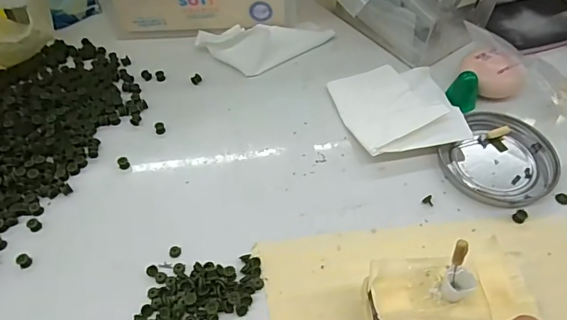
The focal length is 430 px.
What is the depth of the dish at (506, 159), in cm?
30.8
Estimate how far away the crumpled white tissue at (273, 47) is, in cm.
38.6
